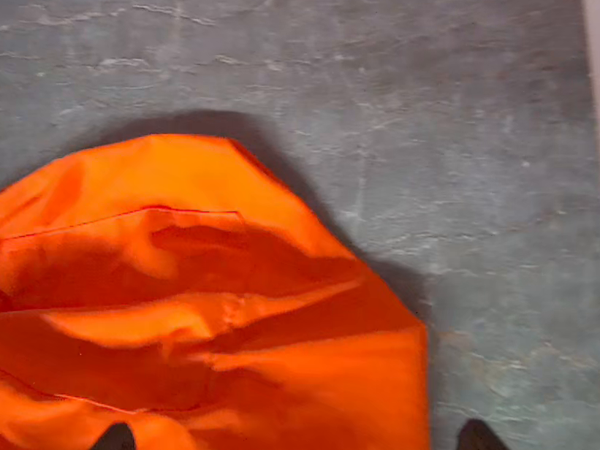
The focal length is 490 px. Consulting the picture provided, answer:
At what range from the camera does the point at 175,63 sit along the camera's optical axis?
33.3 cm

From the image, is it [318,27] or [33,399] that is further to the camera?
[318,27]

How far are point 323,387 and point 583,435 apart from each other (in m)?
0.138

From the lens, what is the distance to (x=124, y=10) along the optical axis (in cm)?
34.6

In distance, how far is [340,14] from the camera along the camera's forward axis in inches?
12.38

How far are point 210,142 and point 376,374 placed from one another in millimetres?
152

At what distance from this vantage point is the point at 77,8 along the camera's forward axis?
0.354 m

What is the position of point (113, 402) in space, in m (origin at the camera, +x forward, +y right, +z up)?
(0.221, -0.082, -0.071)

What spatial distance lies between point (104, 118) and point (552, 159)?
0.288 metres

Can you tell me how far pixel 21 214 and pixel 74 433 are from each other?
14.8cm

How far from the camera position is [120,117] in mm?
335

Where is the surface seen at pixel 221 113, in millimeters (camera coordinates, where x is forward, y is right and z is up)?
(322, -53, 71)

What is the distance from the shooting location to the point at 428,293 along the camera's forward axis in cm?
28.6

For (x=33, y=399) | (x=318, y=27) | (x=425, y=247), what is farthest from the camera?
(x=318, y=27)

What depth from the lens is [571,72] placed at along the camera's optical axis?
0.283 m

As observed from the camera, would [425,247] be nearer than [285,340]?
No

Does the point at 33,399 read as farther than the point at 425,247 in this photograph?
No

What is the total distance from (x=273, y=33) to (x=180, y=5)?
75 millimetres

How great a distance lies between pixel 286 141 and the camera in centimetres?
31.1

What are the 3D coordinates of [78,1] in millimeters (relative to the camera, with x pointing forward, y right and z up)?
(355, -169, 160)

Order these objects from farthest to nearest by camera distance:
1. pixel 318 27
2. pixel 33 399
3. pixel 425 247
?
pixel 318 27, pixel 425 247, pixel 33 399

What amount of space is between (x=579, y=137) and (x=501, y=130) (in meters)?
0.041

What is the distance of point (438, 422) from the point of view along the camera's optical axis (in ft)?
0.909
